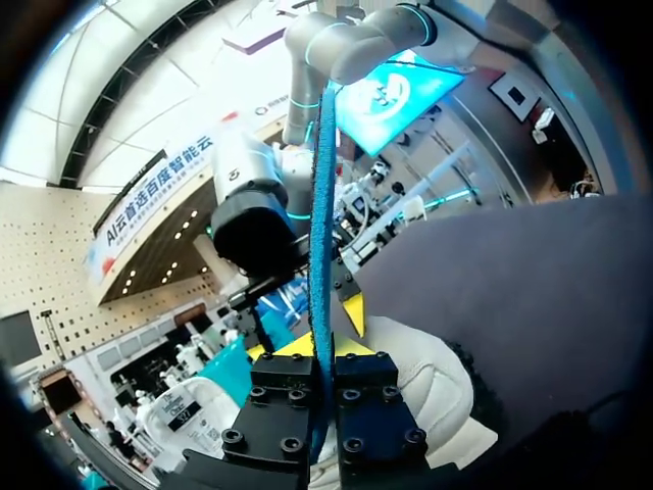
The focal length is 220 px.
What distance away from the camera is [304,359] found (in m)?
0.07

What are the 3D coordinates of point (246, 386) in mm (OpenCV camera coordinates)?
(-171, 298, 382)

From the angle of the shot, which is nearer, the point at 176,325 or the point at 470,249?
the point at 470,249

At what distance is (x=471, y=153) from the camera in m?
1.89

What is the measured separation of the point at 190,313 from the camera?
5986 mm

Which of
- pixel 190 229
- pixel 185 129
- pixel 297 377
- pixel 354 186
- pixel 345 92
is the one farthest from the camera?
pixel 190 229

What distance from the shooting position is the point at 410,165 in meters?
4.01

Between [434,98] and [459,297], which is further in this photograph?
[434,98]

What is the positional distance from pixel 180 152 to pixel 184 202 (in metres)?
1.91

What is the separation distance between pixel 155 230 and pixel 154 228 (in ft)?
0.31

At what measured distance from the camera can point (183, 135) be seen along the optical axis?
517.2 centimetres

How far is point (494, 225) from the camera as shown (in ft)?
1.00

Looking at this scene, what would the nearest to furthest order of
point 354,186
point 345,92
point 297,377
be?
1. point 297,377
2. point 345,92
3. point 354,186

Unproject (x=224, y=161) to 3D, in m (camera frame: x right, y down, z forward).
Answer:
(-0.141, -0.125, 0.264)

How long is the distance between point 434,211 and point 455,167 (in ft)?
4.26

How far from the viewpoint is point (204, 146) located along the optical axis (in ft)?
19.70

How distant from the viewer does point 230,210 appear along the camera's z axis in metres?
0.17

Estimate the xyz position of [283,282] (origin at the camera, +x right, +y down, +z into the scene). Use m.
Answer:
(-0.044, 0.034, 0.223)

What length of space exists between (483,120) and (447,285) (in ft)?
5.16

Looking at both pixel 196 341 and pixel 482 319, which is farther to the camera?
pixel 196 341

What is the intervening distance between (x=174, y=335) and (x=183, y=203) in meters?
4.09

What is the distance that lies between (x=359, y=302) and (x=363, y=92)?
1.59m

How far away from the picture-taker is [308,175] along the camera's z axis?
34.5 cm
